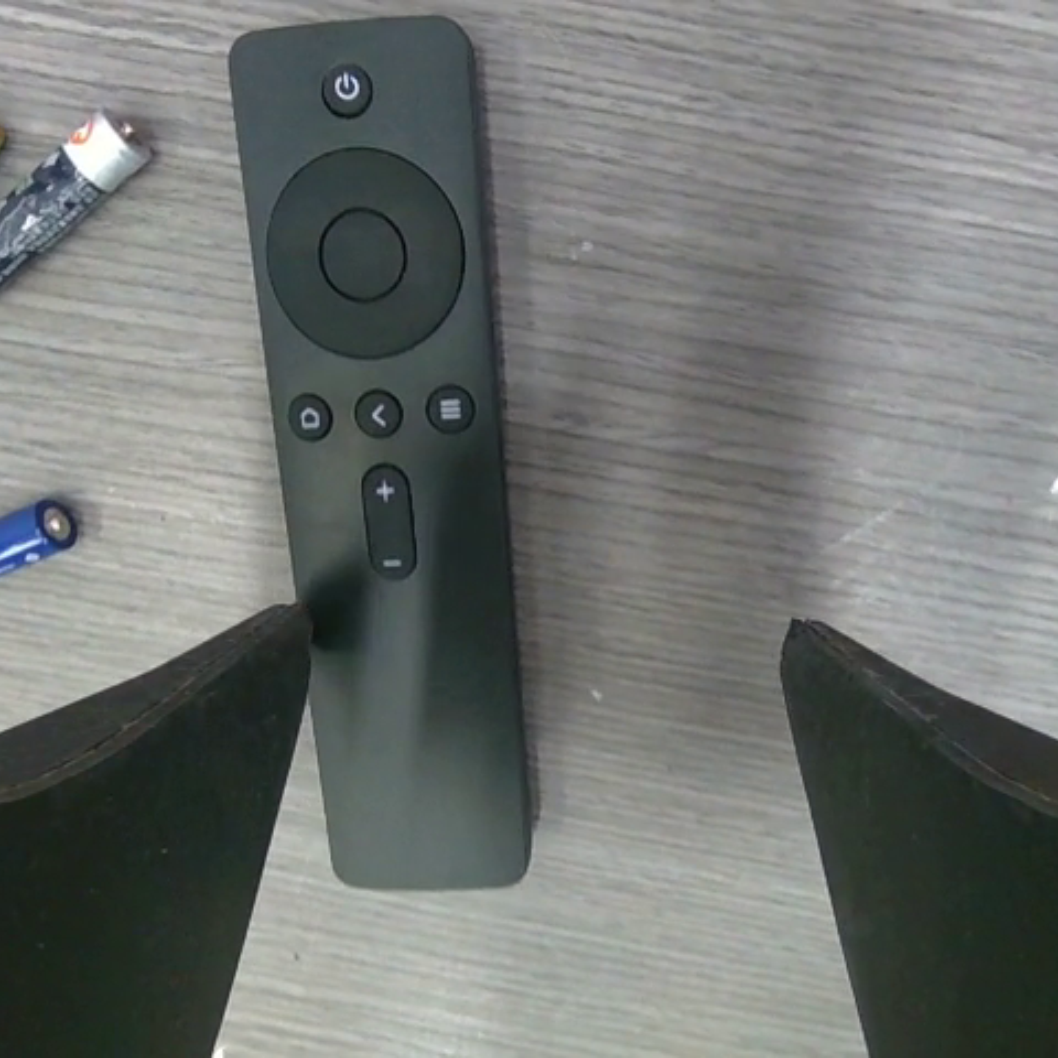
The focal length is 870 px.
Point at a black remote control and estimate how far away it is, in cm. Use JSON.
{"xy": [358, 111], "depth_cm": 13.1}
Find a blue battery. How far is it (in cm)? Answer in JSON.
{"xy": [42, 530], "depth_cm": 15.5}
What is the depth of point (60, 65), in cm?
14.4
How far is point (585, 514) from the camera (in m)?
0.156
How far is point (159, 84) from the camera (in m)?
0.144
